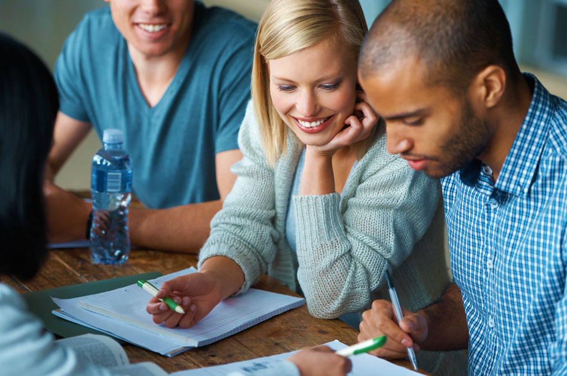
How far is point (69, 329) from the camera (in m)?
1.648
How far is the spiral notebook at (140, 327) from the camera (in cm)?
160.1
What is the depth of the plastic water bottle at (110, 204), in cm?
189.7
